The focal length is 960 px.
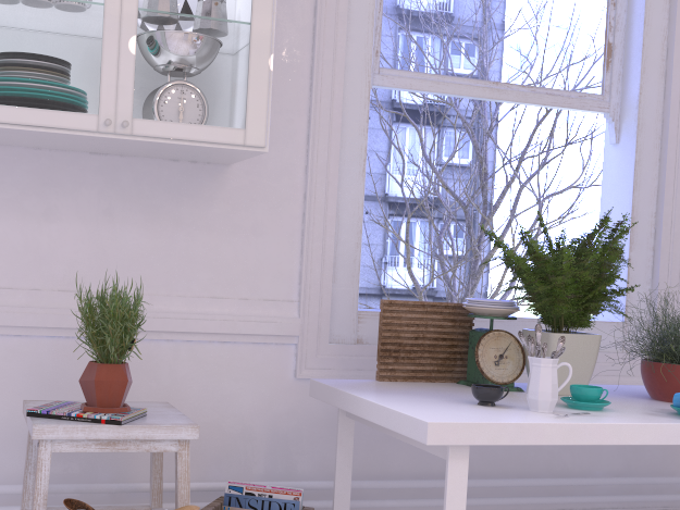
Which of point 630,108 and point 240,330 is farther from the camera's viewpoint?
point 630,108

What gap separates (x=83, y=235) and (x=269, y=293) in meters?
0.60

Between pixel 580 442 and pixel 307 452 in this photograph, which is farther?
pixel 307 452

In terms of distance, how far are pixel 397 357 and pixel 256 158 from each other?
747mm

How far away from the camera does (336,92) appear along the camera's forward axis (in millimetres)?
3065

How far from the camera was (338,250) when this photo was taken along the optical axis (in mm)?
3107

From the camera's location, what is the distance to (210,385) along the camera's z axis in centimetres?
292

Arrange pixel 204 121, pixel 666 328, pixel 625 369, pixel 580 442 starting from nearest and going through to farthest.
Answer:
pixel 580 442 < pixel 204 121 < pixel 666 328 < pixel 625 369

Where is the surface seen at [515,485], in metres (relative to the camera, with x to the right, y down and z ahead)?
(0.58, 0.77, 3.23)

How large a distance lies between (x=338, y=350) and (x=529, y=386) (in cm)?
86

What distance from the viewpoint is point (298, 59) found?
119 inches

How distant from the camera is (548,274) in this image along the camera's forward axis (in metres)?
2.65

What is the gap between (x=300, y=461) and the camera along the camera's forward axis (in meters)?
3.03

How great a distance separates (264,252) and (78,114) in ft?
2.64

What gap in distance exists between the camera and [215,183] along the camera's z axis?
2.92 m

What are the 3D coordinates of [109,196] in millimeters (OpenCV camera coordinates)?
(-678, -173, 2803)

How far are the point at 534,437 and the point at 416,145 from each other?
16.0ft

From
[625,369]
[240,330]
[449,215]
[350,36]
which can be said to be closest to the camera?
[240,330]

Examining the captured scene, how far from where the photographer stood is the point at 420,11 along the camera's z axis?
3.33 meters

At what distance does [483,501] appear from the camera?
3189 millimetres

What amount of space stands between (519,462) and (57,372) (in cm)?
158

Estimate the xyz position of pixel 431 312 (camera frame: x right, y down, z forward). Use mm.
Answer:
(265, 169, 2848)

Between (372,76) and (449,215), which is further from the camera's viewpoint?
(449,215)
